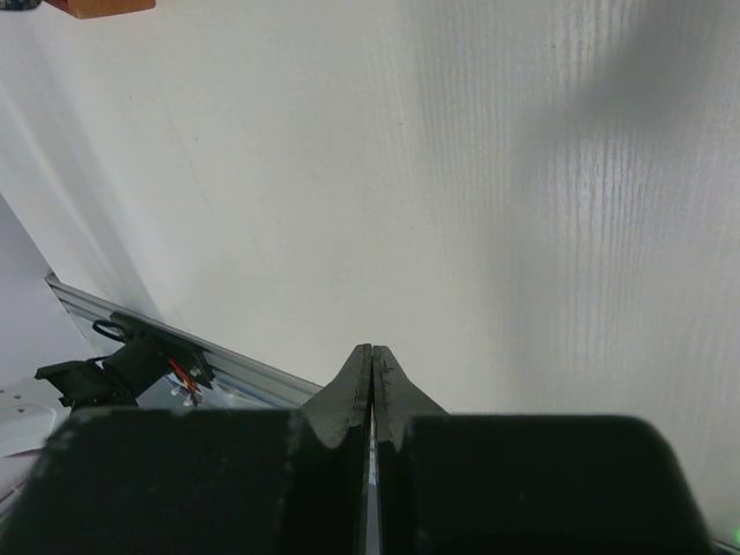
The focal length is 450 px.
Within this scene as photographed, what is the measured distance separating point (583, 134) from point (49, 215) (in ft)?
2.120

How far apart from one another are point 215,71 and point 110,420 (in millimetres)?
291

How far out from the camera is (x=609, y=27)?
161mm

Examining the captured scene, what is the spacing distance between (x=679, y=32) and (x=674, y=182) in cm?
5.6

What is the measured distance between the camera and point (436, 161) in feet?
0.762

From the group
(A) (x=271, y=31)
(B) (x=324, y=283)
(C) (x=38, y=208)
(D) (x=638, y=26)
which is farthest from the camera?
(C) (x=38, y=208)

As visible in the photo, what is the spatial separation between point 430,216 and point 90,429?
0.763 ft

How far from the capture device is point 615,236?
0.672 ft

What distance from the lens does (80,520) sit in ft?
0.102

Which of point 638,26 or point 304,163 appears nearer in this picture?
point 638,26

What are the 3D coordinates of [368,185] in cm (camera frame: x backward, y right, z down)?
(-26.6, -0.1, -5.8)

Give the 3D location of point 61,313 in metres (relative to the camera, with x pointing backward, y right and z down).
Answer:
(-0.770, -0.535, 0.054)

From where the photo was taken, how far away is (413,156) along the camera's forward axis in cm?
23.8

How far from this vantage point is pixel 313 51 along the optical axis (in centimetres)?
23.3

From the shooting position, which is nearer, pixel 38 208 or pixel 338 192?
pixel 338 192

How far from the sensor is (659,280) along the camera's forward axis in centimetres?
20.6

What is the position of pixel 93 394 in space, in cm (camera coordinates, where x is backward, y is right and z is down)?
(-49.8, -31.1, 12.6)

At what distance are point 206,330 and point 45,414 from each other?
175 mm

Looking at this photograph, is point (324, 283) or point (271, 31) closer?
point (271, 31)

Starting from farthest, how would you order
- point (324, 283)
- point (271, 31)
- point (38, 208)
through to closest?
point (38, 208)
point (324, 283)
point (271, 31)

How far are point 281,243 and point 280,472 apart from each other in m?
0.321

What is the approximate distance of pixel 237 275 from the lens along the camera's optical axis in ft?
1.342

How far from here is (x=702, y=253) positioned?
7.44 inches
